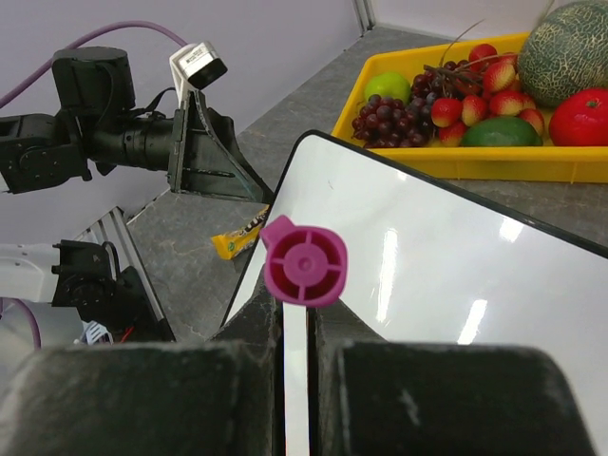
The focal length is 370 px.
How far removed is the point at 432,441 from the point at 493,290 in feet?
0.774

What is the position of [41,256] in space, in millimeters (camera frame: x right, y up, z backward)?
(-318, -35, -447)

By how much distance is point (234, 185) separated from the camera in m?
0.364

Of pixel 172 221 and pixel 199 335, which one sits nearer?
pixel 199 335

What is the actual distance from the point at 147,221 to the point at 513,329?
0.664m

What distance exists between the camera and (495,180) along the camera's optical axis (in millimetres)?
476

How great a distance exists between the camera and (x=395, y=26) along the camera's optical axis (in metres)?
0.813

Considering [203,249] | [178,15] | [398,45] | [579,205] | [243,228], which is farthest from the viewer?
[398,45]

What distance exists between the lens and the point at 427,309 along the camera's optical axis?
26.4cm

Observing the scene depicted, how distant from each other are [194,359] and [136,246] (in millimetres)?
723

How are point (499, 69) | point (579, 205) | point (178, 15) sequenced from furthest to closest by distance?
point (178, 15)
point (499, 69)
point (579, 205)

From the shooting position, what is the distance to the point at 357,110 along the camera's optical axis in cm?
59.6

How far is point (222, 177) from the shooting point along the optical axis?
36.3 cm

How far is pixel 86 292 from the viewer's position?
473 mm

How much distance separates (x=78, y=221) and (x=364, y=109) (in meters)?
0.628

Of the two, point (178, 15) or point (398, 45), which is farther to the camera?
point (398, 45)

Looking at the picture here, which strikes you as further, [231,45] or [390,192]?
[231,45]

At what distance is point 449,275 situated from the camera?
0.255 meters

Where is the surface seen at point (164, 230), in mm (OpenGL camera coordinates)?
(-254, -3, -686)

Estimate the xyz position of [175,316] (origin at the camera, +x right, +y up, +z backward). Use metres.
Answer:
(-0.189, -0.131, -0.550)

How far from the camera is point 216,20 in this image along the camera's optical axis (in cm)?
71.9

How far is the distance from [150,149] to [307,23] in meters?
0.597

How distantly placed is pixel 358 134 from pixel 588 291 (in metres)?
0.425
